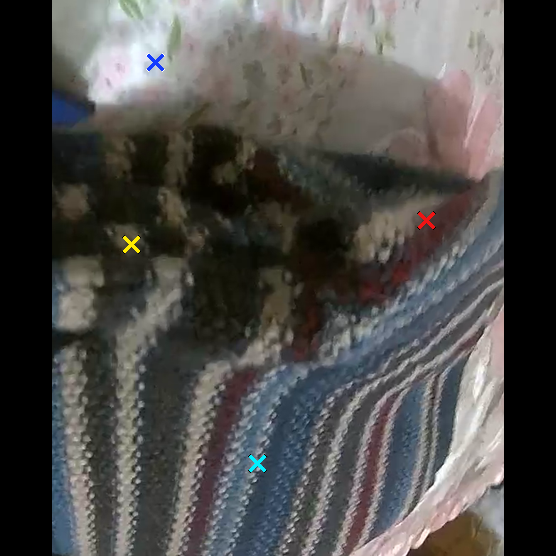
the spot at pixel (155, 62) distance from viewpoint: 10 cm.
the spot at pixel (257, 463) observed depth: 16 cm.
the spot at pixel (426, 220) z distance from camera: 10 cm.
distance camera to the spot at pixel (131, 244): 9 cm.
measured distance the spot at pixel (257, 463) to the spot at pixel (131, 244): 11 cm.
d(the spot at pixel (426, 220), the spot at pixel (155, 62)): 8 cm.
